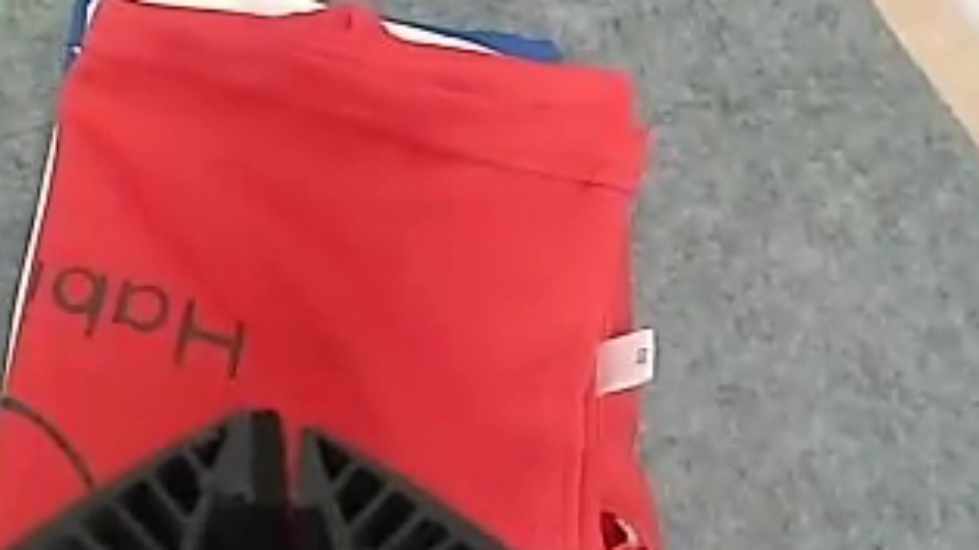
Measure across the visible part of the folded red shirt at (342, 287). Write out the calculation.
Actual span ~ 15.4 cm
Opposite edges: (23, 261), (633, 312)
Span in the image = sqrt((633 - 23)**2 + (312 - 261)**2) = 612 px
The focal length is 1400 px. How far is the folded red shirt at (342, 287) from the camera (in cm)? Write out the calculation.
Distance = focal length * actual span / span in the image = 1400 * 15.4 / 612 = 35.2 cm
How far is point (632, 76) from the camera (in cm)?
46.2
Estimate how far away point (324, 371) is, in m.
0.341
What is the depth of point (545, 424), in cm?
33.6
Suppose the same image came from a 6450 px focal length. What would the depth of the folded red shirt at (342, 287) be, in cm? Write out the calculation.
Distance = focal length * actual span / span in the image = 6450 * 15.4 / 612 = 162.3 cm
